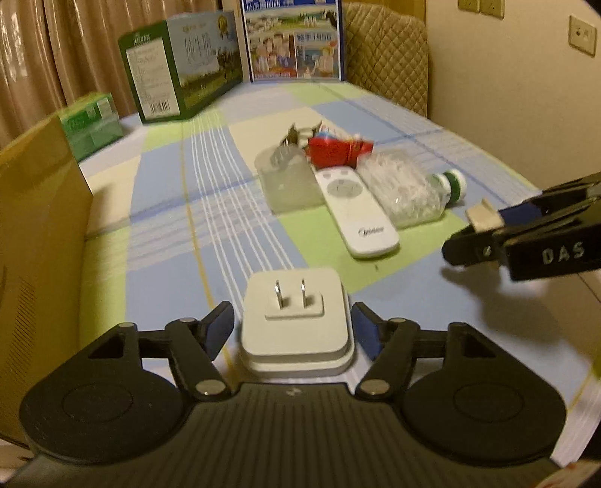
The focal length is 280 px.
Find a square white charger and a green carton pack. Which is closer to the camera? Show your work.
Square white charger: pixel (291, 339), depth ≈ 12.9 cm
Green carton pack: pixel (182, 61), depth ≈ 39.6 cm
Compare the depths: 12.9 < 39.6
Closer: square white charger
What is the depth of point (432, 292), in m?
0.179
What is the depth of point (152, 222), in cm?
26.2
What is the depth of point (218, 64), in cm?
50.7
